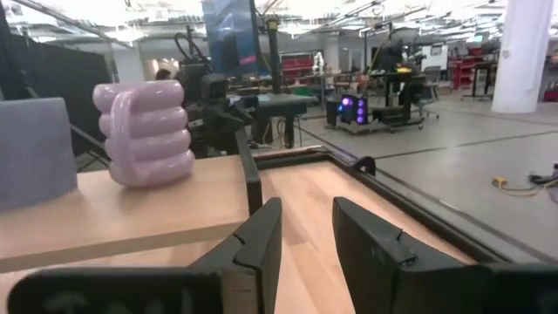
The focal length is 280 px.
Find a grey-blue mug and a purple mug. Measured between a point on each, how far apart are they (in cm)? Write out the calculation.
Grey-blue mug: pixel (36, 153), depth ≈ 26.1 cm
Purple mug: pixel (143, 131), depth ≈ 25.9 cm
Gap in the image plane ≈ 10.4 cm
Depth gap = 26.1 - 25.9 = 0.2 cm
Total distance = √(gap in the image plane² + depth gap²) = √(10.4² + 0.2²) = 10.4 cm
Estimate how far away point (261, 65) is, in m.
0.987
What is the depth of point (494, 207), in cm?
214.7
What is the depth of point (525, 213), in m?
2.019
